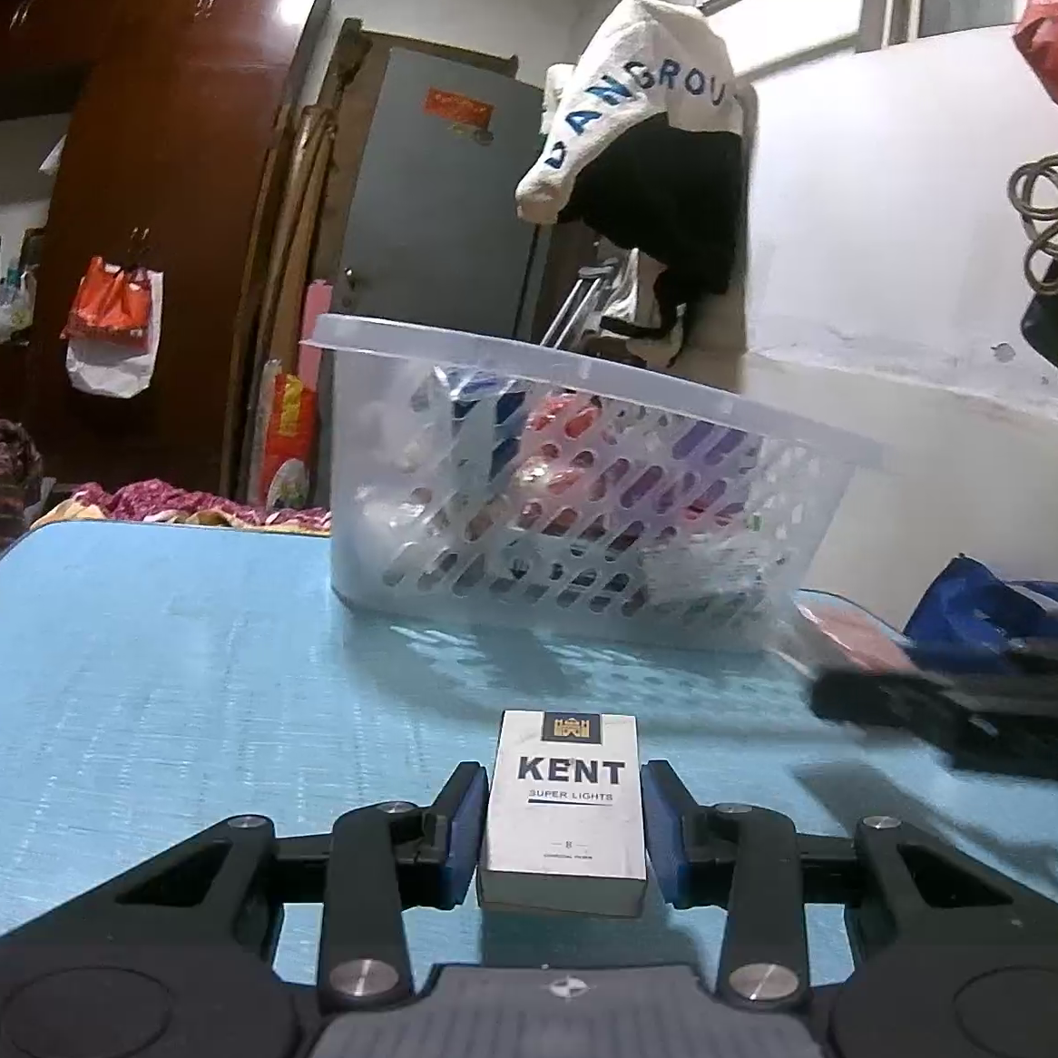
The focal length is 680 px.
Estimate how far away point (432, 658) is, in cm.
28.0
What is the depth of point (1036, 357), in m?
0.66
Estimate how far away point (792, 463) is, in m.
0.30
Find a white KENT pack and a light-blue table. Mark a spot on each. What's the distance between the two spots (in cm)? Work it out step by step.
White KENT pack: pixel (564, 811), depth ≈ 13.0 cm
Light-blue table: pixel (109, 671), depth ≈ 20.9 cm
Offset across the image ≈ 16.9 cm
Depth offset = 20.9 - 13.0 = 7.9 cm
Straight-line distance = √(offset across the image² + depth offset²) = √(16.9² + 7.9²) = 18.7 cm
